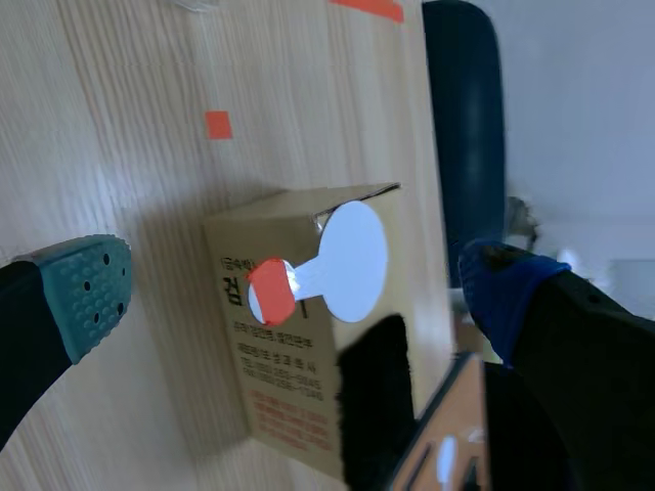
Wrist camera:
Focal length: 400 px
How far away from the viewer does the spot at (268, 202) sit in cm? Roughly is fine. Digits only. 29
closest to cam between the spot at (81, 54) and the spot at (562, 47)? spot at (81, 54)
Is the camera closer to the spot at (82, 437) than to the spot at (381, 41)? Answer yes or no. Yes.
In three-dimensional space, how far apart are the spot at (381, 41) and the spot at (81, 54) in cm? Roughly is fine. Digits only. 32
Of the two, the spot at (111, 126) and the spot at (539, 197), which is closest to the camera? spot at (111, 126)
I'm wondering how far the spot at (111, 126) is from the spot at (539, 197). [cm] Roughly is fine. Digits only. 242
